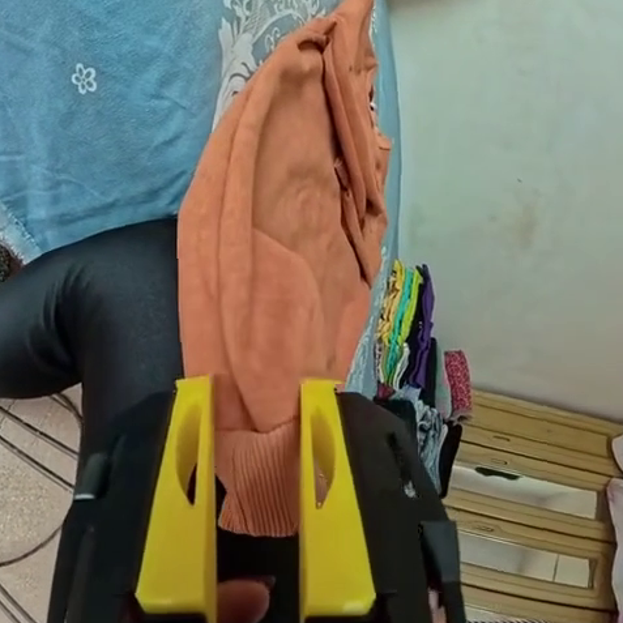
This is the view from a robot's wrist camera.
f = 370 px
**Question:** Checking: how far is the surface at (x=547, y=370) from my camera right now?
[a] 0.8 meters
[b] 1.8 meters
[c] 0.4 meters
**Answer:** b

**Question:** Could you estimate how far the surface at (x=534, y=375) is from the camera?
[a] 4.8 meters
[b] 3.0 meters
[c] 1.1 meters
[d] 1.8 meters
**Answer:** d

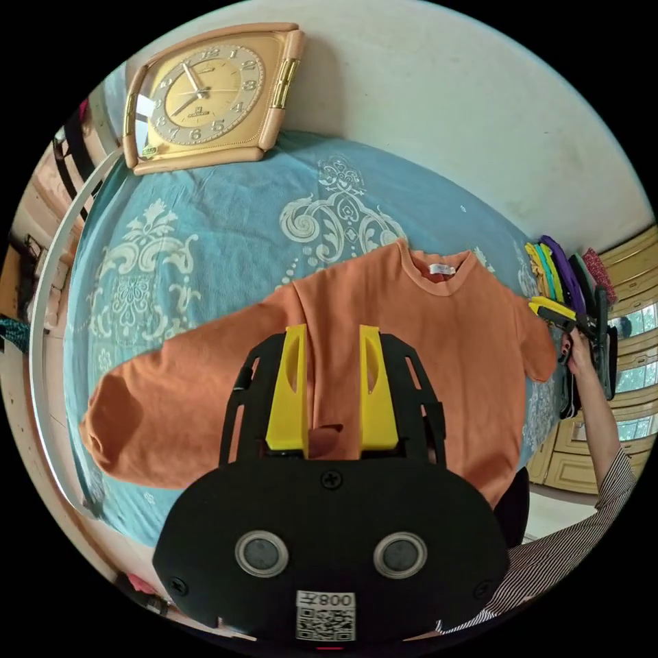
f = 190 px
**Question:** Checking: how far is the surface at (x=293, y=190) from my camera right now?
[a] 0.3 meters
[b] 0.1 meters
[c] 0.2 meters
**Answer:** a

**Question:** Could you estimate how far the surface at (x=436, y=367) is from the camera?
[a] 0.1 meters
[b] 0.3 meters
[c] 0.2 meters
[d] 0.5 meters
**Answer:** b

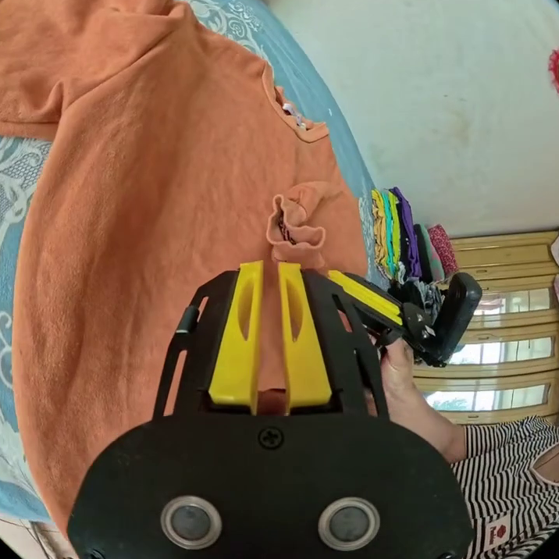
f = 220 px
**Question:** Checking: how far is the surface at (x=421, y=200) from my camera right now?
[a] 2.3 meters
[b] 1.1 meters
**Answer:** b

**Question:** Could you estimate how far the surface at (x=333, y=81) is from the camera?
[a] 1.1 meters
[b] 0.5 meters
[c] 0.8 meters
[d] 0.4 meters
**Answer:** b

